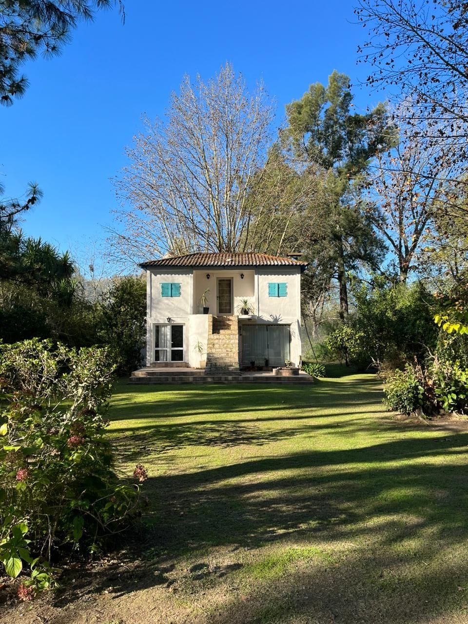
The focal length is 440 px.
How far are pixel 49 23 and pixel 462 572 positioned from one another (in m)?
9.25

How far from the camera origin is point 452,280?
14.9 metres

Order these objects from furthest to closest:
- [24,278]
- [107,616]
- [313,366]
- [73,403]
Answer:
1. [313,366]
2. [24,278]
3. [73,403]
4. [107,616]

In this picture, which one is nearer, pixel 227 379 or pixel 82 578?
pixel 82 578

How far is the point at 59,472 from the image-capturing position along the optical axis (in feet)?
9.64

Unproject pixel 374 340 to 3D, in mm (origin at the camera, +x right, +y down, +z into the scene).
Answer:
(5910, 1178, 18656)

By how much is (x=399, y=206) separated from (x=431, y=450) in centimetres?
669

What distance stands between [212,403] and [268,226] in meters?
19.4

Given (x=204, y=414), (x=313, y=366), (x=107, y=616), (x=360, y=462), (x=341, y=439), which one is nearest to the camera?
(x=107, y=616)

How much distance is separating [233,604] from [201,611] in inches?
7.7

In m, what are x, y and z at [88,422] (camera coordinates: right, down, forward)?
(-1.15, 0.87, 3.52)

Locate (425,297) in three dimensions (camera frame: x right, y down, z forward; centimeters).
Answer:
(680, -53, 1573)

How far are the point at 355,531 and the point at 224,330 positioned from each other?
57.1ft

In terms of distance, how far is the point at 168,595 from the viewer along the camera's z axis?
276 cm

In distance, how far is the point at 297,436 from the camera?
7863mm

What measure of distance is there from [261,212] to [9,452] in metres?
27.1

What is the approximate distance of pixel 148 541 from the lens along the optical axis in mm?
3525

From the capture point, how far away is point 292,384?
56.4ft

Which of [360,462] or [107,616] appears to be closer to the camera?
[107,616]

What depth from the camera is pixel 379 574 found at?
2.92 metres

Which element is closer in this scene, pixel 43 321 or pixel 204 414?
pixel 204 414

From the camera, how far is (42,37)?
25.1 feet

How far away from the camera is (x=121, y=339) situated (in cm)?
2206
